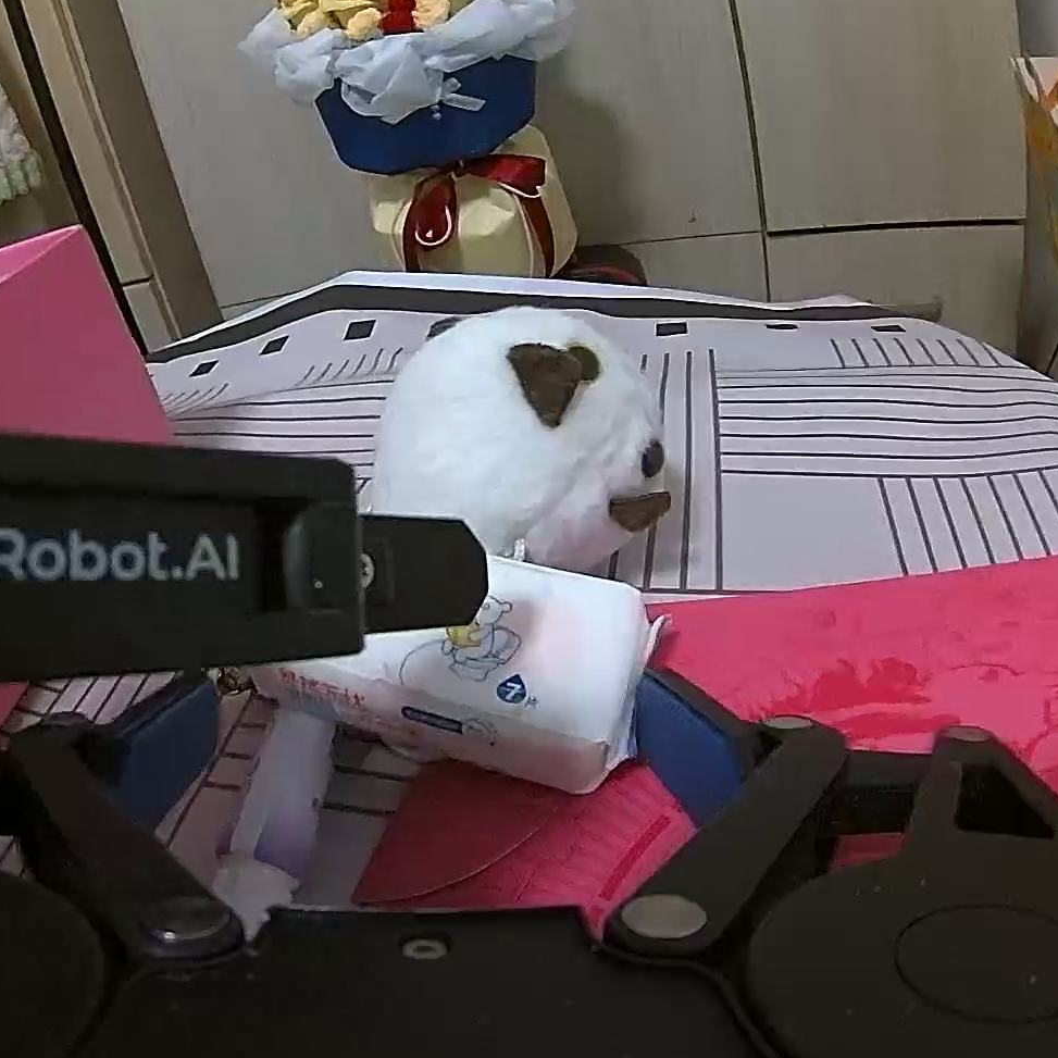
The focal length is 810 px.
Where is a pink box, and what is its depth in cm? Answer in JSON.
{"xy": [7, 341], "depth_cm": 23.4}
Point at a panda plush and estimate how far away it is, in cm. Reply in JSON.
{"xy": [514, 425], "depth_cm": 17.9}
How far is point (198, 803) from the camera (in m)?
0.193
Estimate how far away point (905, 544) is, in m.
0.209
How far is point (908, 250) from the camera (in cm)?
80.4
